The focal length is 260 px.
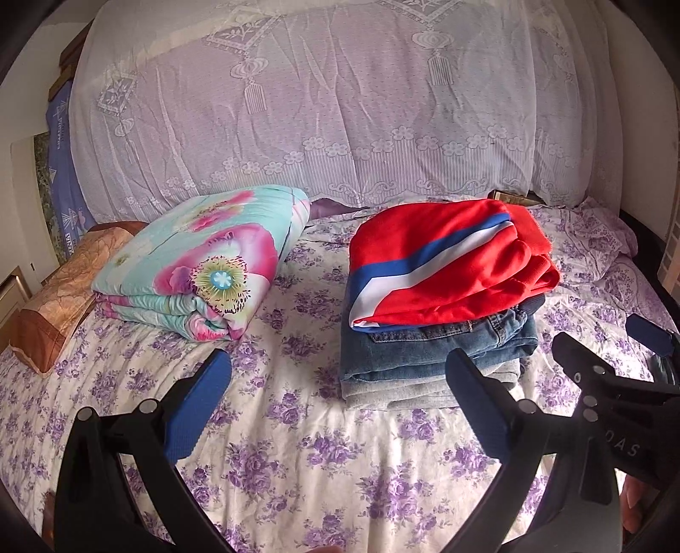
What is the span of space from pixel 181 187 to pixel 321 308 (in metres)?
0.595

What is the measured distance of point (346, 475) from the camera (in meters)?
0.217

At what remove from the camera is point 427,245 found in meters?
0.271

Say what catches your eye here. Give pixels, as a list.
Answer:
- blue cloth (64,169)

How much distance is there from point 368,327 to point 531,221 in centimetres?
22.3

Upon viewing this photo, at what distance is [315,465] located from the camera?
228 mm

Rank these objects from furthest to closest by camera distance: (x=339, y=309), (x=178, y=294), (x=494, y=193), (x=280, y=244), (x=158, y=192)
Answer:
(x=158, y=192)
(x=494, y=193)
(x=280, y=244)
(x=339, y=309)
(x=178, y=294)

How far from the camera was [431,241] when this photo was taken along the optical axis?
27.0cm

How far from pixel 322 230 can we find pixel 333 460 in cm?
50.7

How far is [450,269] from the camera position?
240mm

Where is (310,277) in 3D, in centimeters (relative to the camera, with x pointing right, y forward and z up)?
(-5.3, 50.4, 0.3)

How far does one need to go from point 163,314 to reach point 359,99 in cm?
59.7

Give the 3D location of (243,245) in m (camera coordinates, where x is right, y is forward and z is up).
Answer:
(-0.157, 0.414, 0.056)

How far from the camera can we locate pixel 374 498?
0.193m

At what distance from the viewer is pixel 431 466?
213 millimetres

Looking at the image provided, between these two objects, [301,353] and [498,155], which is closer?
[301,353]

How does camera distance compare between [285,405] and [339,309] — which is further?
[339,309]

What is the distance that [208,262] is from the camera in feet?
1.196
